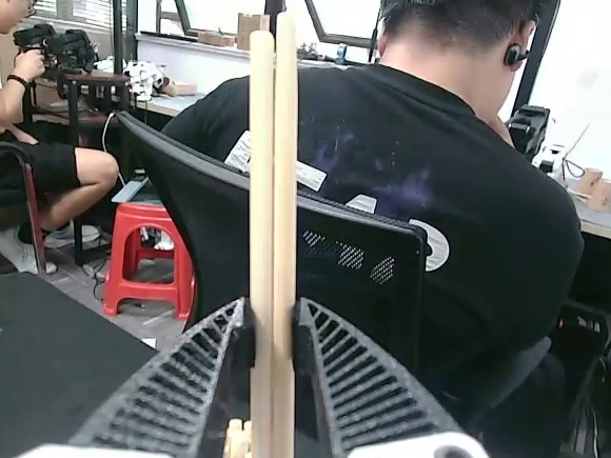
Prompt: Find which of pixel <8, 168> and pixel <84, 318> lies farther from the camera.
Response: pixel <8, 168>

Prompt: Pixel <346, 59> or pixel <566, 13>: which one is nearer the camera?
Response: pixel <566, 13>

Prompt: From where this photo was taken, how far away is pixel <24, 132> in m? A rough figure will do. Leave out the unit.
Response: 1.6

Prompt: What's the depth of pixel <549, 82> in this frame in m? A rough figure will do. Leave out the unit.
Response: 1.6

